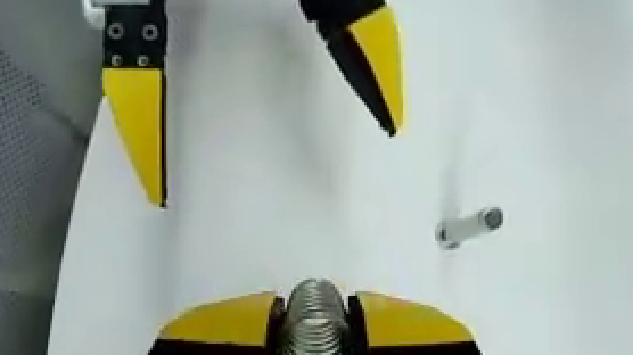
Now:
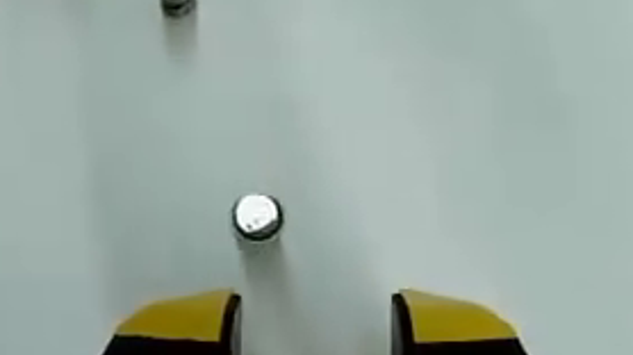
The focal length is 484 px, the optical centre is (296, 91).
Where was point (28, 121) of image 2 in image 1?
hidden
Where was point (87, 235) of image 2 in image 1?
out of view
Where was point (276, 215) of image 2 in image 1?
out of view
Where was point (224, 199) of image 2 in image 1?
out of view
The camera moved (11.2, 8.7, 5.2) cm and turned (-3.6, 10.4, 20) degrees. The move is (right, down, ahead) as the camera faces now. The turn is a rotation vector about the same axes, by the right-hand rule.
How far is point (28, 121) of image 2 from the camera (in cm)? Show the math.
In image 1: hidden, so can't triangulate
Depth by eye: about 18.7 cm
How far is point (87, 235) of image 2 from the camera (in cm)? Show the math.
In image 1: out of view, so can't triangulate
Depth by eye: about 17.1 cm
